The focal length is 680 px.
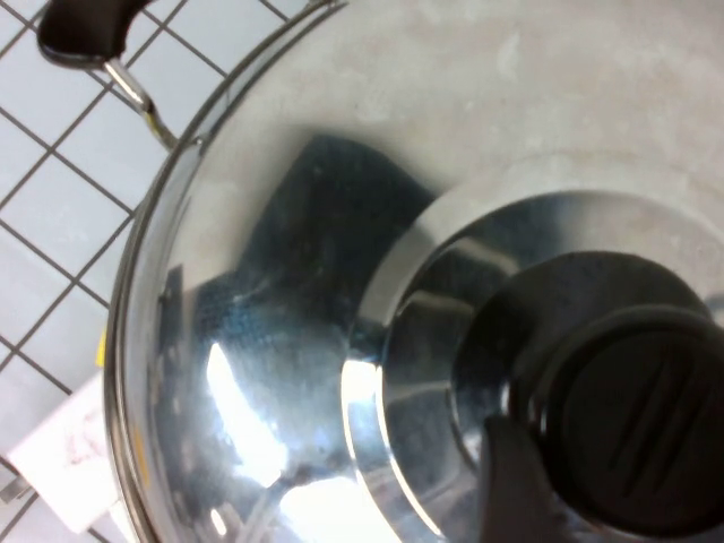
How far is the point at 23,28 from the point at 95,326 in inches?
5.97

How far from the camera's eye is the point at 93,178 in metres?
0.33

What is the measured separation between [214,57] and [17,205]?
11.8 centimetres

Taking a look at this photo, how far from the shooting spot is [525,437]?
10.5 centimetres

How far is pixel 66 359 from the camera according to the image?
1.016 feet

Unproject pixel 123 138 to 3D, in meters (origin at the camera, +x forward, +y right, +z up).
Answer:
(0.333, -0.114, 0.071)

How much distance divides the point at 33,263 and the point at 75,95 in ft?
0.28

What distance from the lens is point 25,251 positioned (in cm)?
31.6

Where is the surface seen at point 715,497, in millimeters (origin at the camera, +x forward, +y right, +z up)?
(103, 53, -32)

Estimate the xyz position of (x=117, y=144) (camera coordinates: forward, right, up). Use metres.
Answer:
(0.332, -0.117, 0.068)

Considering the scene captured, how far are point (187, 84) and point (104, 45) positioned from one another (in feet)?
0.73

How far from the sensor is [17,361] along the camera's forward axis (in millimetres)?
310

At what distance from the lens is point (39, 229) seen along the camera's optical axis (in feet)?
1.04

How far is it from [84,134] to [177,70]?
0.06m

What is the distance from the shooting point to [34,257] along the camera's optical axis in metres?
0.32

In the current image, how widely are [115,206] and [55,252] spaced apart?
0.03 m

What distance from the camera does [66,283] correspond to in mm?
314

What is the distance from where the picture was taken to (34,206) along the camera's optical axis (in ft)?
1.05
